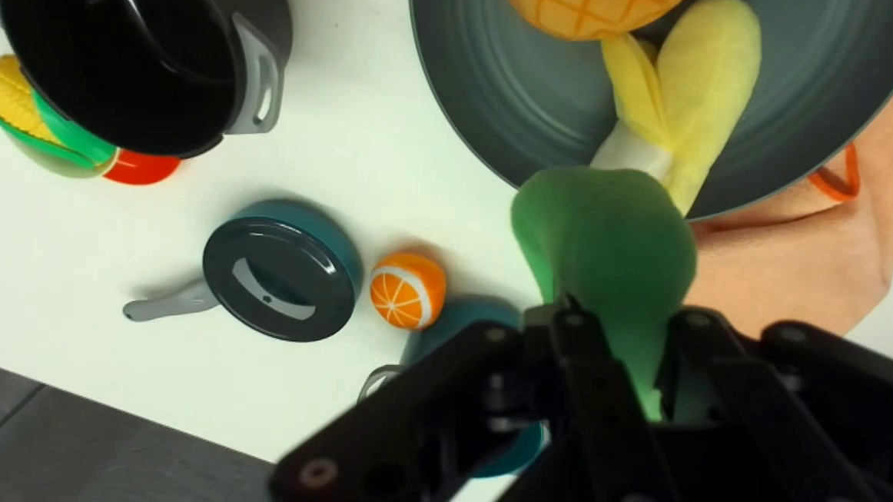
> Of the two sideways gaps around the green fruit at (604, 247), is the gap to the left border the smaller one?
No.
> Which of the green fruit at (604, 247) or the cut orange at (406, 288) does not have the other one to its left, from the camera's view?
The cut orange.
